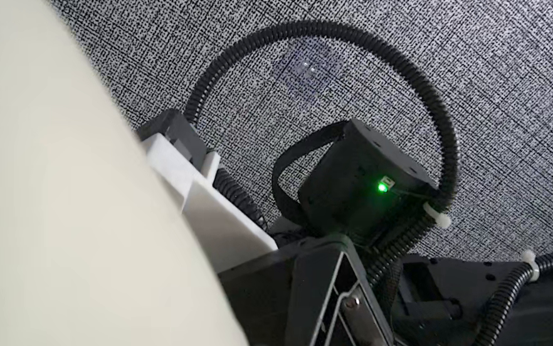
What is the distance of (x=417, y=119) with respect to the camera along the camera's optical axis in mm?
546

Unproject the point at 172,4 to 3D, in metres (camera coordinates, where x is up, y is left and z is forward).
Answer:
(0.172, 0.113, 0.432)

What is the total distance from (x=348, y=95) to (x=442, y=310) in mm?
284

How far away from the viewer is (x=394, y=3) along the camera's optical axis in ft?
1.54

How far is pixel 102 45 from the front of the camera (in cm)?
44.1

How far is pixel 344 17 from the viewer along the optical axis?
469 mm

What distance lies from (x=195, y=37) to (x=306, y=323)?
0.37 meters

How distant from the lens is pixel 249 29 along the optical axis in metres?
0.46

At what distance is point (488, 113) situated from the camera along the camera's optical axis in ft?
1.84

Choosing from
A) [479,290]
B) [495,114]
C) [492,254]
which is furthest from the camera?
[492,254]

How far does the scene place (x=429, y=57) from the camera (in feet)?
1.67

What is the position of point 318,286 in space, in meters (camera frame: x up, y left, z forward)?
(-0.039, -0.015, 0.167)

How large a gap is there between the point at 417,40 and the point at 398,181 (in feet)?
0.99

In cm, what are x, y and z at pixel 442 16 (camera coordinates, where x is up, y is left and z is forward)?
(16.8, -18.6, 48.7)

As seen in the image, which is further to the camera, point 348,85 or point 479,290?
point 348,85

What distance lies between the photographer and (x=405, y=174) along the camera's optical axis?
0.25 metres

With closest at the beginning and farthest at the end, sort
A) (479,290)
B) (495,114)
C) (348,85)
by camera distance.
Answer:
1. (479,290)
2. (348,85)
3. (495,114)

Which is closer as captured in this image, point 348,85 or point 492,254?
point 348,85

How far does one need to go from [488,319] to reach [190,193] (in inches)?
7.99

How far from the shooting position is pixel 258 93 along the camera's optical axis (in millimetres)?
497

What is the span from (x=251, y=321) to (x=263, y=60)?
1.117ft

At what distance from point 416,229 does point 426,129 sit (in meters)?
0.33
